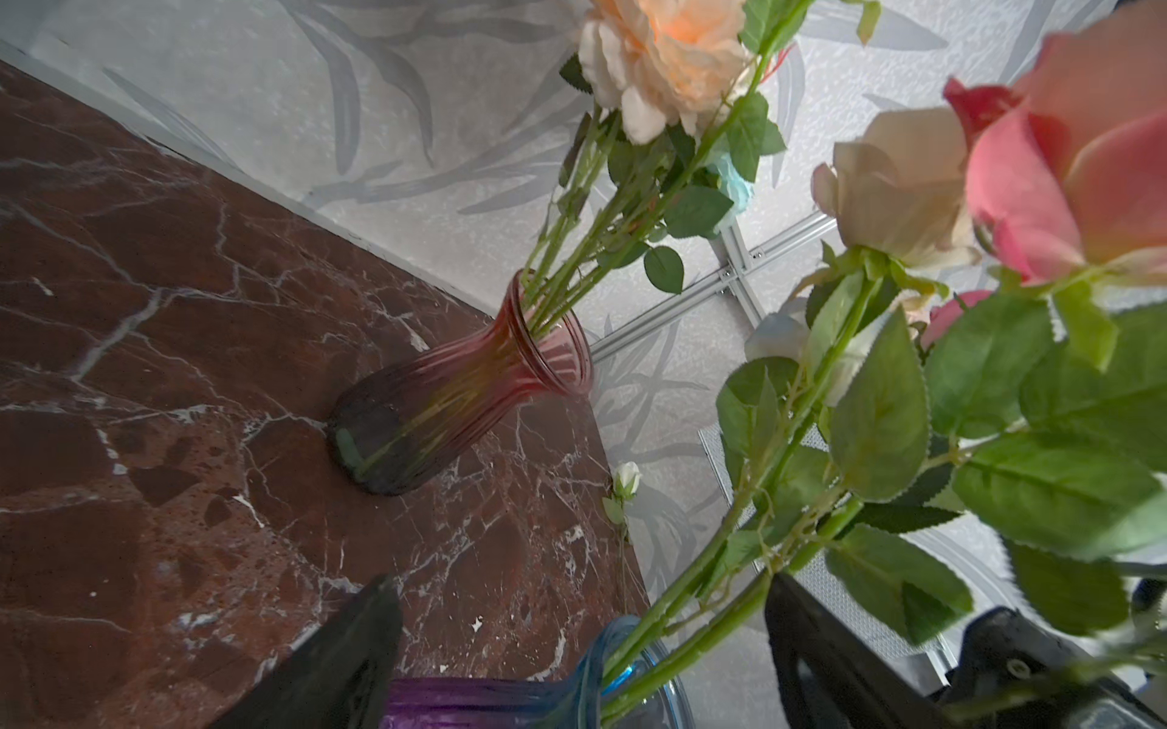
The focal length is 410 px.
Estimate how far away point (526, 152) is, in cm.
49.7
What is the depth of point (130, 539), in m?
0.229
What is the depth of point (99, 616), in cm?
20.9
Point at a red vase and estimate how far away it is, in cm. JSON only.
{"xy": [415, 414], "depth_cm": 31.9}
